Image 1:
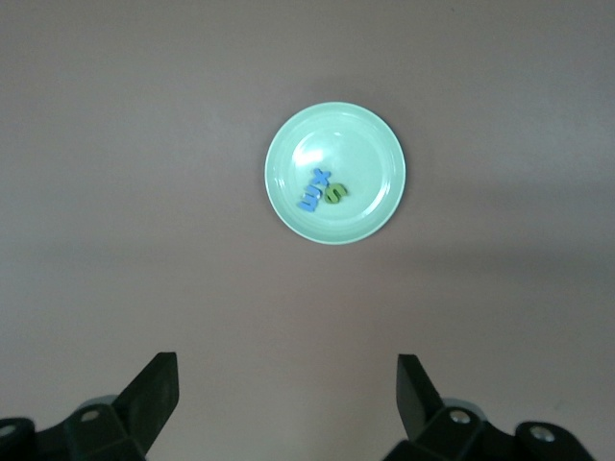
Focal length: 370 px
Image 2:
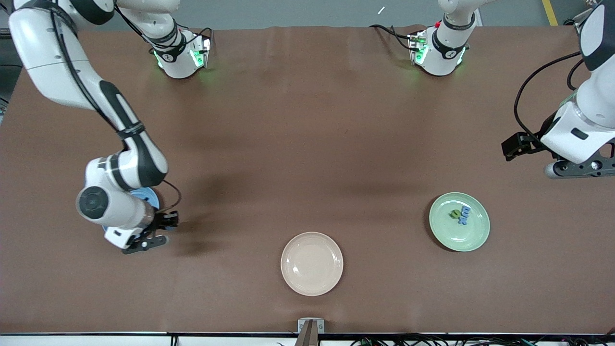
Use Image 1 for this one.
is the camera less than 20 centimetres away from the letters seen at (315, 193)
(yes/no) no
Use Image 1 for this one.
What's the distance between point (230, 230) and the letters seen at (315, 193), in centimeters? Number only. 14.8
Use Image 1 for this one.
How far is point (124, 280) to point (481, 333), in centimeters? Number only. 58.8
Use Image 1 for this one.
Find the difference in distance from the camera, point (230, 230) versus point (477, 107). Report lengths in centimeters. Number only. 8.1
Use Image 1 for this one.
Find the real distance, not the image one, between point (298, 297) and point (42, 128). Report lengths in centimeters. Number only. 49.9
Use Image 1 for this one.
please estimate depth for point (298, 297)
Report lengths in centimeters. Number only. 59.7
